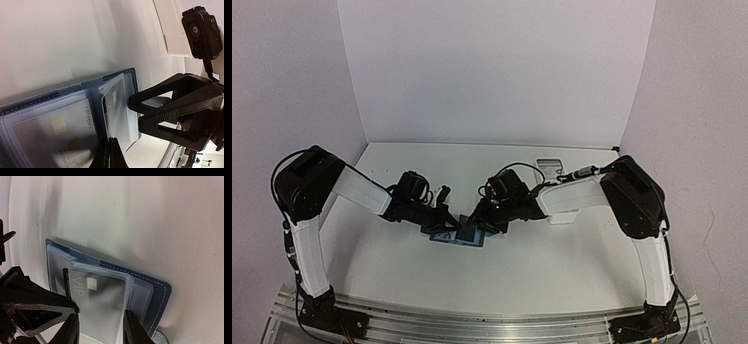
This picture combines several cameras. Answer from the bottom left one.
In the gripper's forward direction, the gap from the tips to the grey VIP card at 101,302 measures 15 millimeters.
